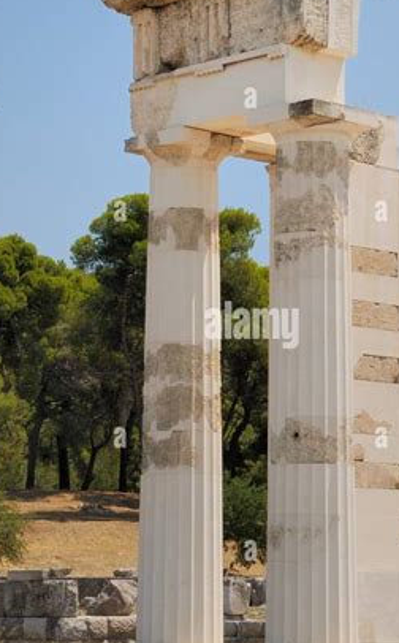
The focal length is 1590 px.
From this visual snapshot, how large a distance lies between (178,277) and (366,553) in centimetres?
329

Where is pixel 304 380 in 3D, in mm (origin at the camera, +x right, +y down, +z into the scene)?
(938, 529, 14171)

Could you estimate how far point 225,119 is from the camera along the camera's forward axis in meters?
14.9

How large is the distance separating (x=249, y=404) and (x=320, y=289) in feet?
110

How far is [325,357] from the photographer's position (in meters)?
14.2

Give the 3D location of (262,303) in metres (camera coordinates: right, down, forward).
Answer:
(1.93, -0.56, 49.12)

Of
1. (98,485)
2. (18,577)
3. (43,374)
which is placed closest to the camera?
(18,577)

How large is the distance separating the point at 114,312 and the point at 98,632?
26713 mm

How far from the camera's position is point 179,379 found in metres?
15.1

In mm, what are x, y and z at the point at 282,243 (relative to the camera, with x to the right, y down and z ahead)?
(753, -709, 14430)

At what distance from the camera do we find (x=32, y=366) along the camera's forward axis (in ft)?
172

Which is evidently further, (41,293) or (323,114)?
(41,293)

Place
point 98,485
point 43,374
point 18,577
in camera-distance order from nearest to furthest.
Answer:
point 18,577 < point 43,374 < point 98,485

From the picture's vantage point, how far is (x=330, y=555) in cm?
1390

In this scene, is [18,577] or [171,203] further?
[18,577]

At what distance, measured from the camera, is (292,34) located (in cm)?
1424

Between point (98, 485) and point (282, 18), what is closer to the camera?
point (282, 18)

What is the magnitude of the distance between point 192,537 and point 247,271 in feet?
109

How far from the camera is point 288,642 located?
13.8 m

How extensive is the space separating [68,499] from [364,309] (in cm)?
3329

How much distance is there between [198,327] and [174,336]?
243 millimetres

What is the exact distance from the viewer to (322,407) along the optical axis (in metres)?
14.1

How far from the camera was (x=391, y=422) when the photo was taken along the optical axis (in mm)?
16063
